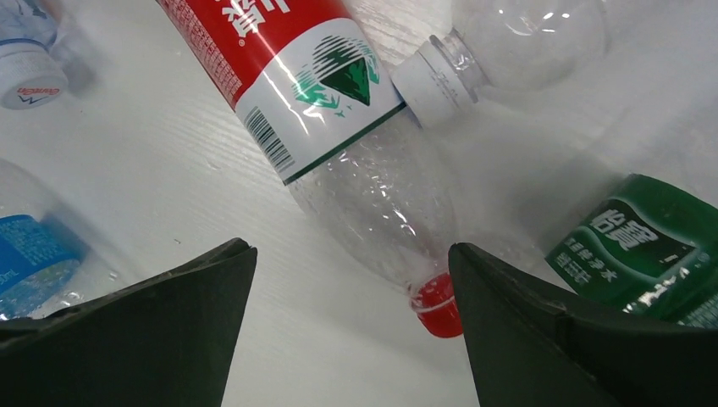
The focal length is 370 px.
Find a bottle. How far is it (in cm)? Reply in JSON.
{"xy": [285, 54], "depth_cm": 12.6}
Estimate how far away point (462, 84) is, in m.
0.138
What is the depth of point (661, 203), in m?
0.141
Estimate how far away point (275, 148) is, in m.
0.141
